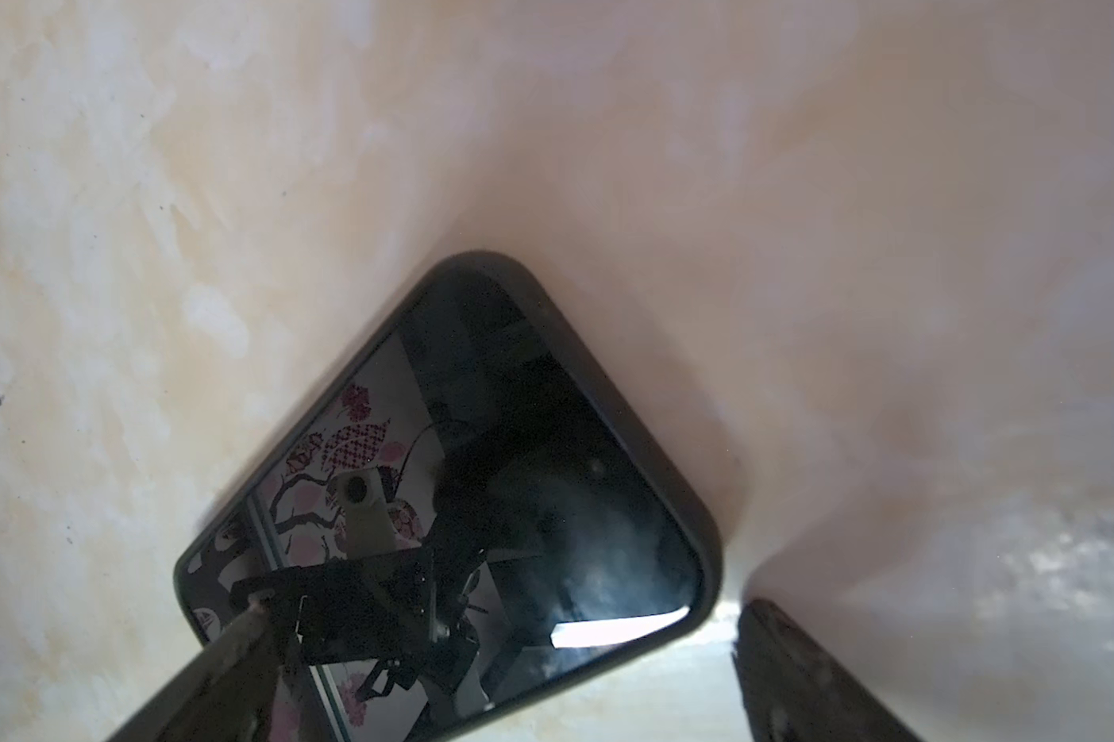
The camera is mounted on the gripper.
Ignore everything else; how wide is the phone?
Approximately 73 mm.
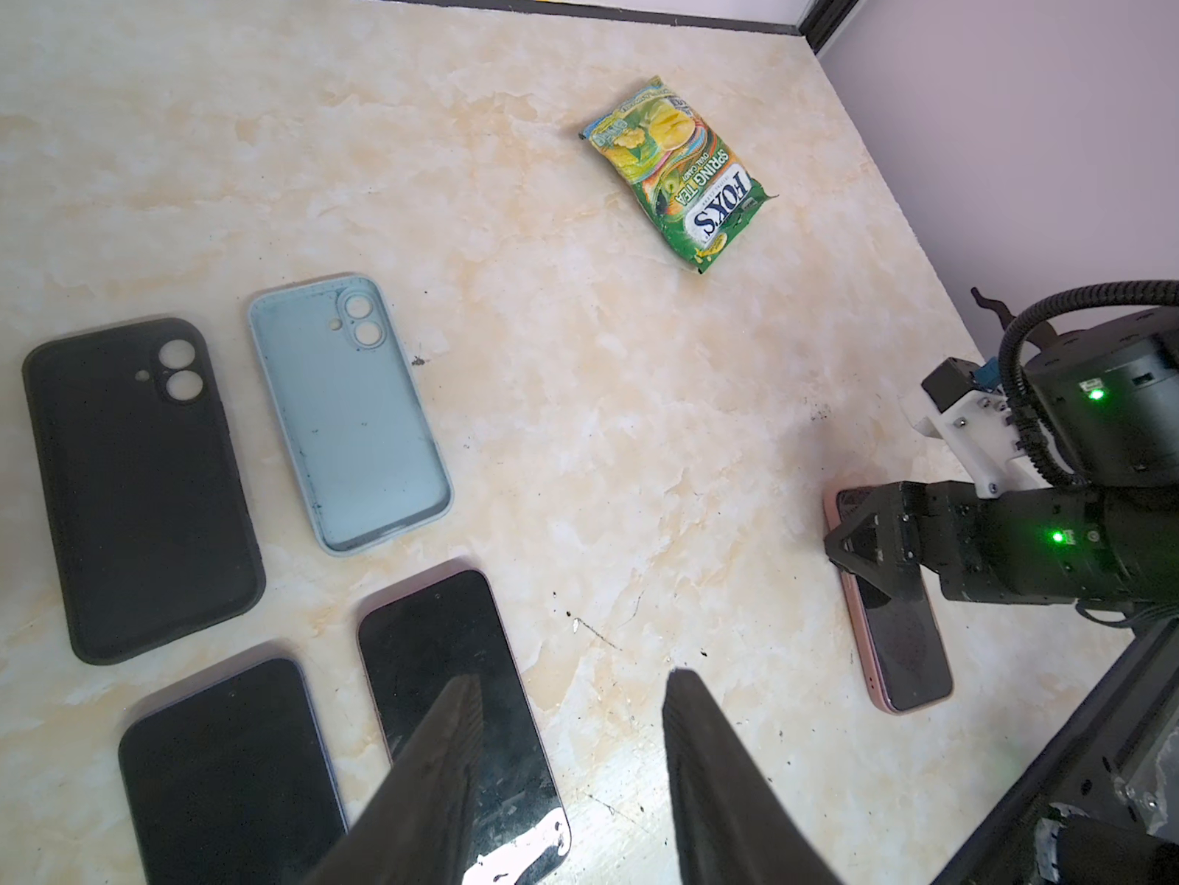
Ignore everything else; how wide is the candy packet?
Approximately 141 mm.
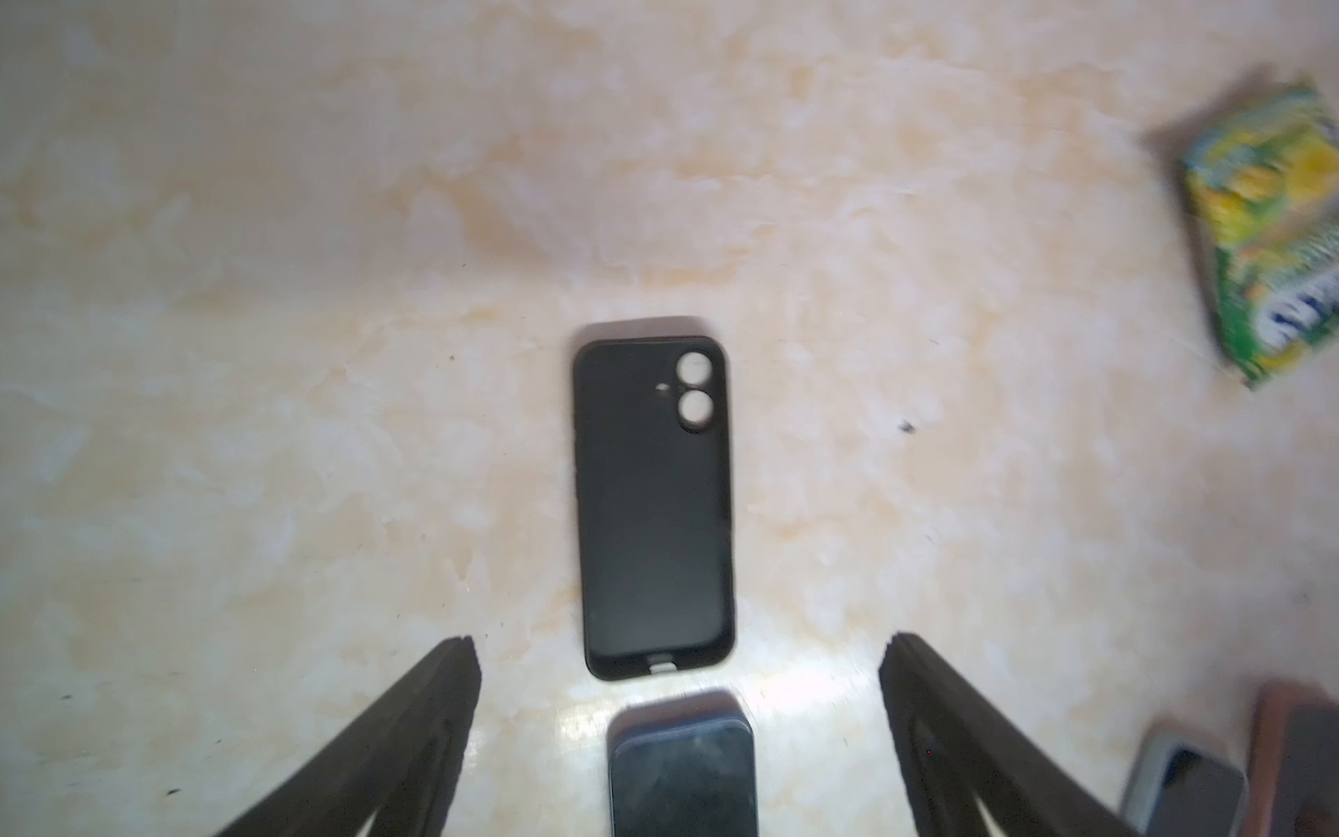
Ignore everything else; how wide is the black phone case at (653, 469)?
Approximately 76 mm.
